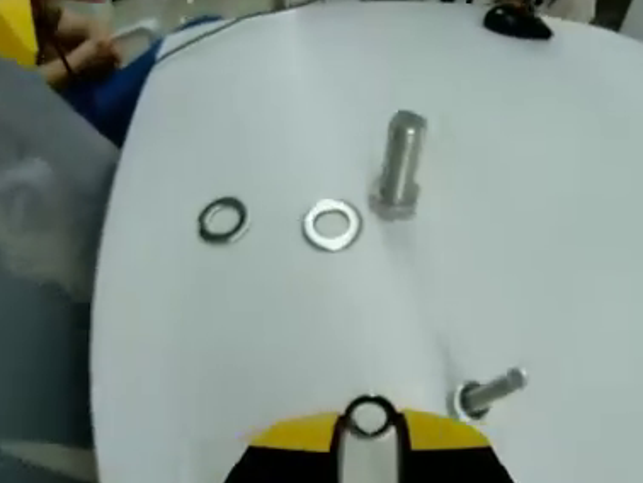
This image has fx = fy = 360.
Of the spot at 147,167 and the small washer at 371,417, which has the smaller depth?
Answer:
The small washer at 371,417
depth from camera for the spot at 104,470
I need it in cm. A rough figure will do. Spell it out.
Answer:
Fourteen centimetres
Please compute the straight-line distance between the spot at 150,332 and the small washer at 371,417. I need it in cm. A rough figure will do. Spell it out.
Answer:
Thirteen centimetres
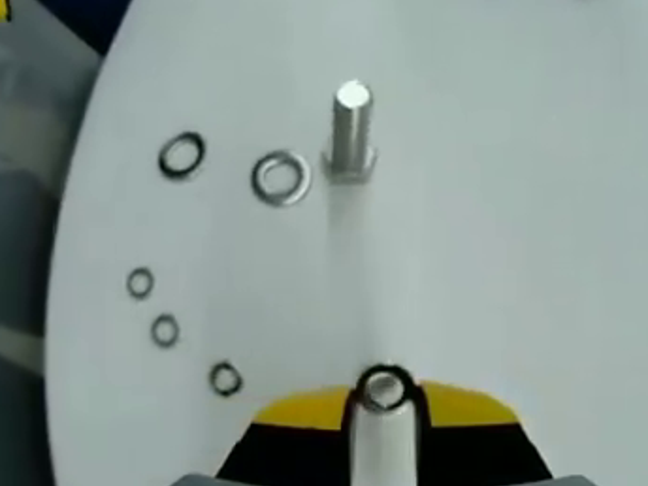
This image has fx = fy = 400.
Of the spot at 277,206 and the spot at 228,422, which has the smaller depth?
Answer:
The spot at 228,422
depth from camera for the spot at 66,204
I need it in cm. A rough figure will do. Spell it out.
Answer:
Twenty-four centimetres
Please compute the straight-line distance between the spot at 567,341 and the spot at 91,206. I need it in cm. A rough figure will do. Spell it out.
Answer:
Thirty-two centimetres
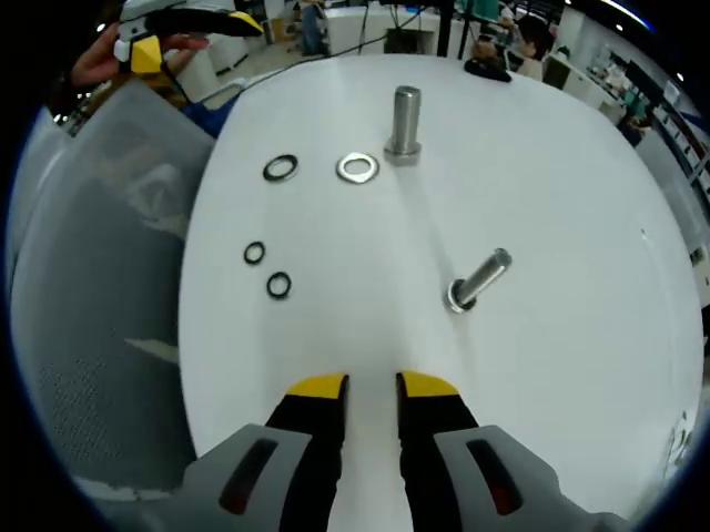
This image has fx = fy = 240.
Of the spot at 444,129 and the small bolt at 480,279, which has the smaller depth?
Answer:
The small bolt at 480,279
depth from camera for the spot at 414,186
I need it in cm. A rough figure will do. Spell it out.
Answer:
Seventeen centimetres
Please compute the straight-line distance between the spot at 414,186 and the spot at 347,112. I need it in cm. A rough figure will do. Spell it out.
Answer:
Fourteen centimetres
